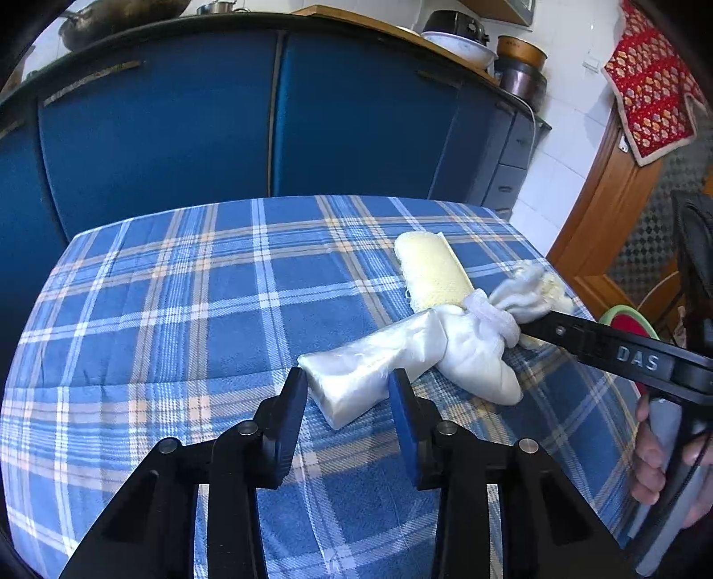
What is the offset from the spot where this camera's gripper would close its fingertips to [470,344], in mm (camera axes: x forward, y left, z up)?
(3, -63, 14)

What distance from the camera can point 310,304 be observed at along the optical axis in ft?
0.570

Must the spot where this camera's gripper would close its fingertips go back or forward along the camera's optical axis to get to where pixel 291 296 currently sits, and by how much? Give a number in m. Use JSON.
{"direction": "forward", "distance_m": 0.046}

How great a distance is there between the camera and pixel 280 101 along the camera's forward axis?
13.19 inches

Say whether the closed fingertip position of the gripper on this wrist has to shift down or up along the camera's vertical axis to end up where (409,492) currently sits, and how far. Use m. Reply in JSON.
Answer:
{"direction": "down", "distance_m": 0.052}

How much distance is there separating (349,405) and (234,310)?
0.095 m

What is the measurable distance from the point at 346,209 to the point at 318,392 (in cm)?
20.0

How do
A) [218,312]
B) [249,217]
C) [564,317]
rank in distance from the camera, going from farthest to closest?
1. [249,217]
2. [218,312]
3. [564,317]

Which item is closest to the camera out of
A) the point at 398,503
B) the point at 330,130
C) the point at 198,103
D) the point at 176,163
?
the point at 398,503

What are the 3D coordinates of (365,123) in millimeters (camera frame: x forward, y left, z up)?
(447, -29, 349)

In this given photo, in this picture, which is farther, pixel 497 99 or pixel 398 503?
pixel 497 99

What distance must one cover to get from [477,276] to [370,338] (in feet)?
0.463

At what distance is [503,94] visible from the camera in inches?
21.54

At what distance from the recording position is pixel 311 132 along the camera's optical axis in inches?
15.97

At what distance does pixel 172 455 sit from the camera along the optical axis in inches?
2.33

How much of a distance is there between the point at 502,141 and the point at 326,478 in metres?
1.065

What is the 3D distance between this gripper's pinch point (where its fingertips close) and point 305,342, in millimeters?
37

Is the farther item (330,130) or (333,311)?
(330,130)

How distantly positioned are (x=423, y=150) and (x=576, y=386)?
0.619m

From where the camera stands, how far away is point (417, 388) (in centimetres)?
14.3

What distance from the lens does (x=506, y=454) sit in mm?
66

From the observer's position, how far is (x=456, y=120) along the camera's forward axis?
0.560 meters

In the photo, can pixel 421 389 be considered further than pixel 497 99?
No

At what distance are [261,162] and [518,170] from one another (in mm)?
1113

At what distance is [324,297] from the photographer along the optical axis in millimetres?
180

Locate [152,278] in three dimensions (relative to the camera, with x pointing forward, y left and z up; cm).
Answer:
(16.9, 15.0, 2.0)

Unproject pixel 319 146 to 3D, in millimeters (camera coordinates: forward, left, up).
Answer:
(435, 56, 285)
